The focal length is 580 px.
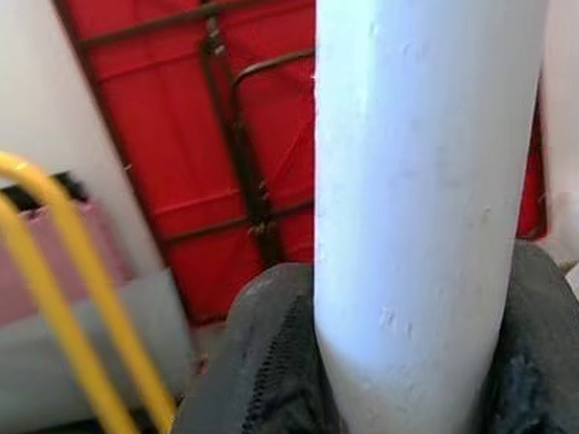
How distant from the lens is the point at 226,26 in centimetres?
106.2

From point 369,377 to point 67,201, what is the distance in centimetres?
94.3

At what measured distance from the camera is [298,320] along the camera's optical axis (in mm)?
69

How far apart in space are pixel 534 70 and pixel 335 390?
0.136ft

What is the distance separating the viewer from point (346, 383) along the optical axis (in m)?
0.06

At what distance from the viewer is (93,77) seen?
3.557ft

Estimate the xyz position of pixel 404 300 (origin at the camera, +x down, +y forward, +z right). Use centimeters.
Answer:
(0.9, 5.9, 1.2)

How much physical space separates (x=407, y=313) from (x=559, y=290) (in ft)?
0.08

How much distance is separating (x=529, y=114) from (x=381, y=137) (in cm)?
1.7

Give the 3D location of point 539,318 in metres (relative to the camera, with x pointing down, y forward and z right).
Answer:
(0.012, 0.065, 0.029)

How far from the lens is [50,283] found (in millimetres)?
945

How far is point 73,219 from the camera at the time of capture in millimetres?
941

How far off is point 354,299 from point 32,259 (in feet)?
3.09

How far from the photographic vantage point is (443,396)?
0.06m

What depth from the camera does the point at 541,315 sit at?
6.5 centimetres

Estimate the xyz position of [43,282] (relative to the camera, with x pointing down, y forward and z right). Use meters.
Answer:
(0.104, 0.925, -0.386)

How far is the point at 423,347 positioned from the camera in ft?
0.20

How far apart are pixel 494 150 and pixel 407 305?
1.8 cm
